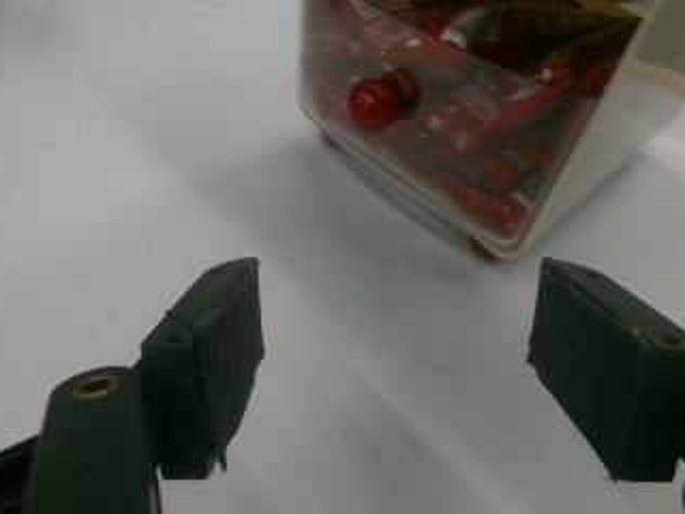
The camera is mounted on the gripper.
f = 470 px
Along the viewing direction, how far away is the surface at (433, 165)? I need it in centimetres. That's 16.8 centimetres.
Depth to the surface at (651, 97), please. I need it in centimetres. Approximately 16.1 centimetres.
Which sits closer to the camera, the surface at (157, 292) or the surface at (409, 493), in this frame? Looks like the surface at (409, 493).
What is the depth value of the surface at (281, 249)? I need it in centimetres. Roughly 18.3 centimetres.
